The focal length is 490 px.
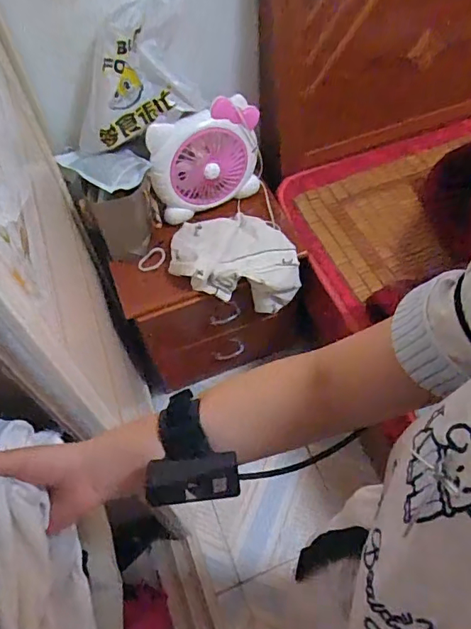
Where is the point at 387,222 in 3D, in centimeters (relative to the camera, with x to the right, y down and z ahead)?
(37.1, -22.4, 119.2)

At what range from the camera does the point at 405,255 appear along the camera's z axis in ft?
3.714

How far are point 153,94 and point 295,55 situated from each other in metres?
0.339

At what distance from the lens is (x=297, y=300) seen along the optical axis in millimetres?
1225

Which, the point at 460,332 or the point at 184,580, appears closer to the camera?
the point at 460,332

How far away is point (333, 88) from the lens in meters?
1.280

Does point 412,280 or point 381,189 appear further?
point 381,189

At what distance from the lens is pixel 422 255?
1.120 m

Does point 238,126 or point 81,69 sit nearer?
point 81,69

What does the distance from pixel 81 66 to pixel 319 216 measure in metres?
0.606

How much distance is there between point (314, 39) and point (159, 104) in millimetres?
380

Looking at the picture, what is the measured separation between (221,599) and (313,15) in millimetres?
1335

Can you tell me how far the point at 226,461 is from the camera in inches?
14.80

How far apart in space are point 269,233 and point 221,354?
37.9 cm

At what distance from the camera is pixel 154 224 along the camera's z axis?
1.132 meters

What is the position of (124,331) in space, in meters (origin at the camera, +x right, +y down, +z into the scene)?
(-0.297, 0.046, 1.306)

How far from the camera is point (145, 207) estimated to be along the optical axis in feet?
3.522

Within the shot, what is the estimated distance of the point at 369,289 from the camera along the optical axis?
1098mm

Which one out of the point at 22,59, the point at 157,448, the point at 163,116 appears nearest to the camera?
the point at 157,448

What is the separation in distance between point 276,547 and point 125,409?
0.545 metres

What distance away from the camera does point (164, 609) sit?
3.633 feet

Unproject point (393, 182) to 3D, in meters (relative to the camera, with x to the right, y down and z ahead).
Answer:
(0.413, -0.344, 1.278)

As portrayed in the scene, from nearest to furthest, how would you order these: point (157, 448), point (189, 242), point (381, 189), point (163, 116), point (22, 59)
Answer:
point (157, 448) → point (22, 59) → point (163, 116) → point (189, 242) → point (381, 189)
